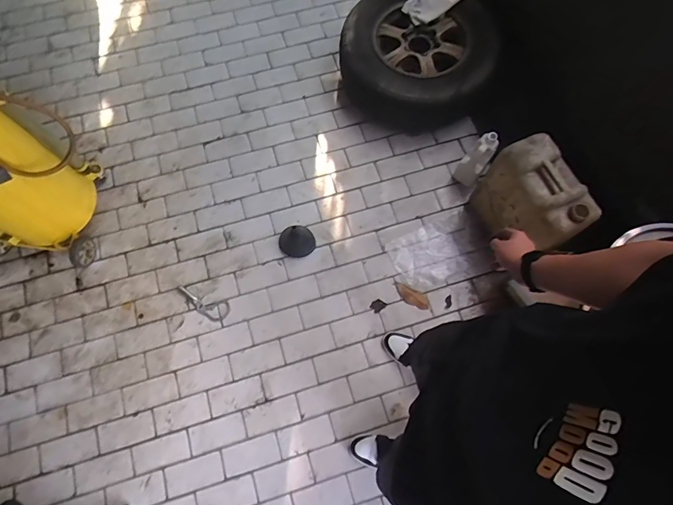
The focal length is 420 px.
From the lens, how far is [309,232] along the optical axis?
68.69 inches

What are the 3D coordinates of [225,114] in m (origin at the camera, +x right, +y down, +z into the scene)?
(-0.516, -0.643, 1.937)

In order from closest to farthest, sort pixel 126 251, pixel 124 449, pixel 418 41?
pixel 124 449 → pixel 126 251 → pixel 418 41

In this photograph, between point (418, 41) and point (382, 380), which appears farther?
point (418, 41)

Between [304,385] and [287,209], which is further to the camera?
[287,209]

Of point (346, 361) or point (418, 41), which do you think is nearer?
point (346, 361)

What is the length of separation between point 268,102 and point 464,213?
3.550 ft

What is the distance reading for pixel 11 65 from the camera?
2024 mm

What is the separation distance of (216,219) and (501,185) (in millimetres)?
1180

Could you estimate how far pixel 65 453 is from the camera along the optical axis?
59.40 inches

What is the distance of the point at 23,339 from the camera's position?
5.397ft

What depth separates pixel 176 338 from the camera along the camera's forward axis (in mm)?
1635

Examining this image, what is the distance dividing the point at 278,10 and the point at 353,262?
56.56 inches

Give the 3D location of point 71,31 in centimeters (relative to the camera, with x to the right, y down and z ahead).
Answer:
(-132.9, -110.7, 208.7)

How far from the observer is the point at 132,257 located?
67.39 inches

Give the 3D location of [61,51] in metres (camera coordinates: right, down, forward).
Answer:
(-1.358, -0.992, 2.058)

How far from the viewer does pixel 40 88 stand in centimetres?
201.3

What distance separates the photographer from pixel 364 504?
1.451 m

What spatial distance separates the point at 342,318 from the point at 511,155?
87.6 centimetres

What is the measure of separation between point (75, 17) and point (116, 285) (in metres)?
1.464

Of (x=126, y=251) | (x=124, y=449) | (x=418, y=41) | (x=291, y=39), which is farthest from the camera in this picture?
(x=291, y=39)

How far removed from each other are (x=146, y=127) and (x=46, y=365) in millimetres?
1090

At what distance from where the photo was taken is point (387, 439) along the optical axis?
148.3cm
